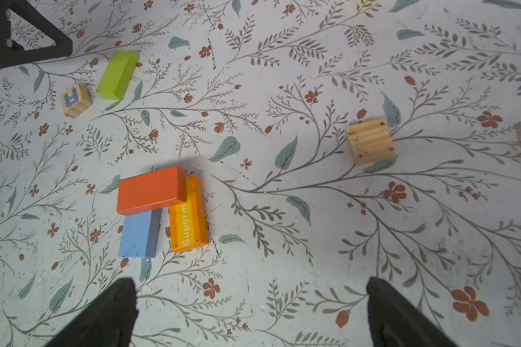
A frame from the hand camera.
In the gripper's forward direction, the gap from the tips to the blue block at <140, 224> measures 12 centimeters.
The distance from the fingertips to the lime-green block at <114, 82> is 30 centimeters.
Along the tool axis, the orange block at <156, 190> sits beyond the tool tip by 13 centimeters.
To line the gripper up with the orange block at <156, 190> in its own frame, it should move 8 centimeters to the left and 5 centimeters down.
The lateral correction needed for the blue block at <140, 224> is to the left.
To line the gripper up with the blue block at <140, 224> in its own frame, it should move 10 centimeters to the left and 8 centimeters down.
